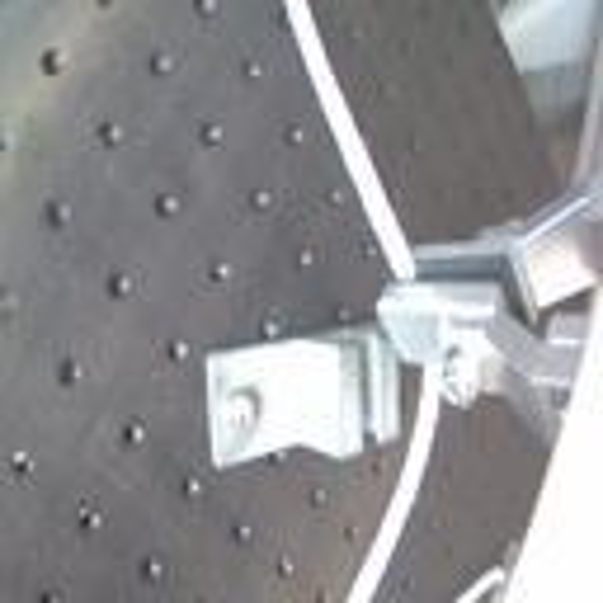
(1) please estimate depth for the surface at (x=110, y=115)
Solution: Its depth is about 14.3 cm.
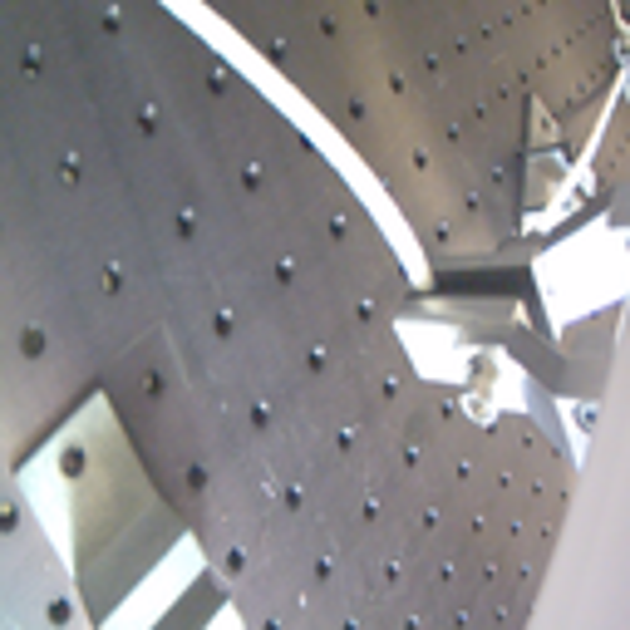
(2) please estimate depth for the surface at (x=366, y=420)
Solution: Its depth is about 18.6 cm.
